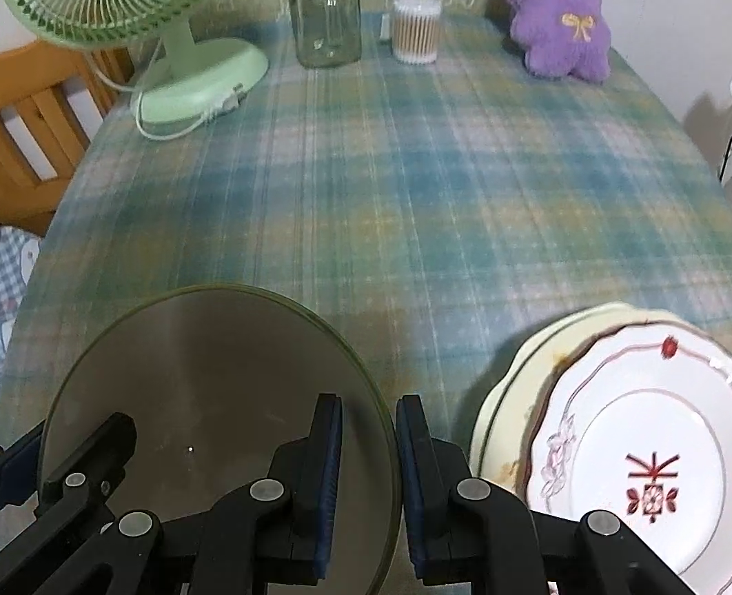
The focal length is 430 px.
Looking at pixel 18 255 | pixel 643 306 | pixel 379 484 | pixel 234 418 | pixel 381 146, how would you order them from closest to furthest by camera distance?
pixel 379 484
pixel 234 418
pixel 643 306
pixel 381 146
pixel 18 255

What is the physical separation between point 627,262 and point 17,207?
3.334ft

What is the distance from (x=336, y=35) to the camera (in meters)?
0.391

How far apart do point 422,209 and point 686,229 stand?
0.822 ft

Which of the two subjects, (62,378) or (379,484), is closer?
(379,484)

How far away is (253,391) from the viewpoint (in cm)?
15.1

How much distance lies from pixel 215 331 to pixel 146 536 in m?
0.088

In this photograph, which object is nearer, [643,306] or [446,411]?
[446,411]

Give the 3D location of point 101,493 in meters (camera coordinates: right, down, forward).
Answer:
(-0.086, 0.064, 0.108)

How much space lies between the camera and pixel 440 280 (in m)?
0.281

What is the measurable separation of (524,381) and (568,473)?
53 millimetres

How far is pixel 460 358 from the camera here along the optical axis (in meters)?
0.251

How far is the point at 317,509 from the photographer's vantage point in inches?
2.84

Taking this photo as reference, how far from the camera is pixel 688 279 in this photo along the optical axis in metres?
0.276

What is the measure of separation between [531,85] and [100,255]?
46.8 centimetres

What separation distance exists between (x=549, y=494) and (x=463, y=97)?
373 mm

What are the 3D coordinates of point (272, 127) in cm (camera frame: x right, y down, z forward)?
(-8.8, -16.1, 37.4)

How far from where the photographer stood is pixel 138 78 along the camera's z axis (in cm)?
45.8

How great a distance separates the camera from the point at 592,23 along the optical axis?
36.9 centimetres

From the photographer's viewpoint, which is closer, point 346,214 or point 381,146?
point 346,214

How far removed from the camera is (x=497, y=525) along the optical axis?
0.219 feet

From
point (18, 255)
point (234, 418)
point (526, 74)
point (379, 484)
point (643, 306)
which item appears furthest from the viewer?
point (18, 255)

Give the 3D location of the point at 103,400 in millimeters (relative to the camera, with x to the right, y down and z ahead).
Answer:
(-97, 38, 133)
